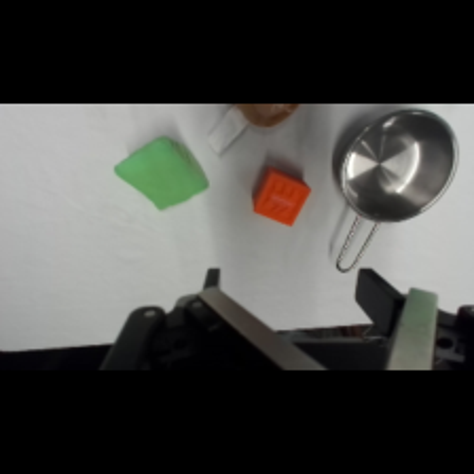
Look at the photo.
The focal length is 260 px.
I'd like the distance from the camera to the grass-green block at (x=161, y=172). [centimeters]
approx. 32.2 cm
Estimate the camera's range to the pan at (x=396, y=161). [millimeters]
approx. 350 mm
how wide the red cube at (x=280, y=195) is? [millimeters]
approx. 61 mm
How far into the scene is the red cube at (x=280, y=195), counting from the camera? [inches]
approx. 12.8 in
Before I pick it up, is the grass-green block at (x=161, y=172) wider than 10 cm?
no
